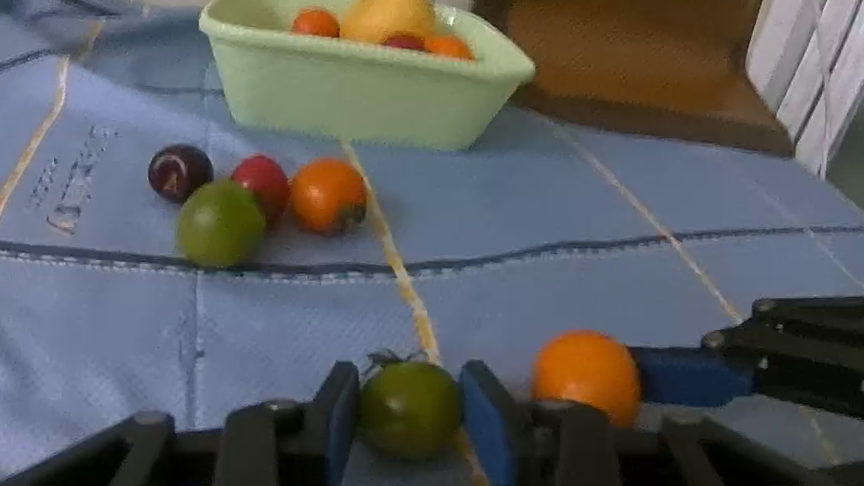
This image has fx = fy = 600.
Sliding a ruler held flat across the picture from its top edge downward, which of the green tomato at (222, 219) or the orange at (584, 366) does the ruler reach first?
The green tomato
If the camera had to dodge the orange at (584, 366), which way should it dodge, left or right?
Left
Is the orange at (584, 366) closer to the image's left edge than to its right edge?
No
Scanning this photo from bottom to top, which of the orange at (584, 366) or the green tomato at (222, 219) do you reach last?
The green tomato
